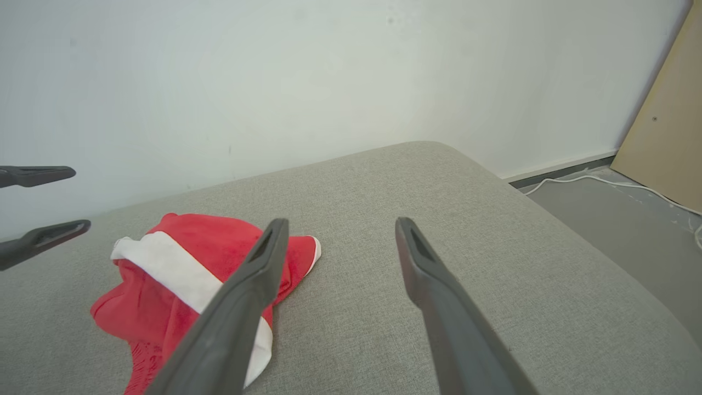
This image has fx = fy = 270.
Question: Say how much deeper the spot at (x=616, y=127) sits than the spot at (x=516, y=46). (Unit: centimeters) Round it. Number only.
Answer: 26

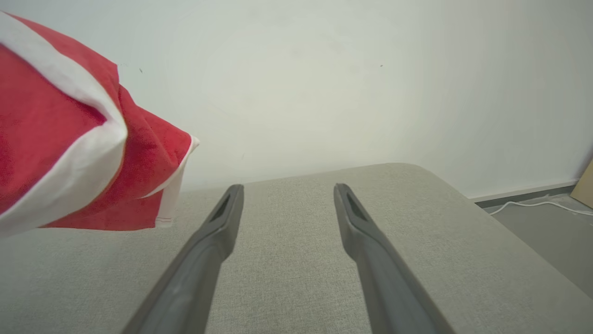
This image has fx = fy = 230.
Question: Say how much deeper the spot at (x=234, y=280) sits than the garment located at (x=55, y=139). (Unit: centimeters) Round it. Number only.
Answer: 17

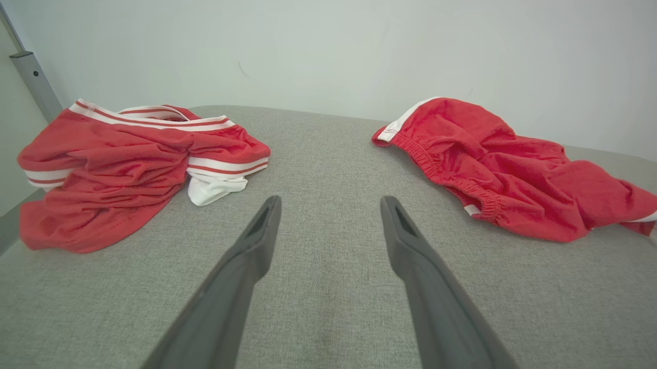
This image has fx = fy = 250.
Question: Say how much deeper the spot at (x=251, y=350) sits than the spot at (x=427, y=346). (Unit: centimeters) Round it. Number only.
Answer: 10

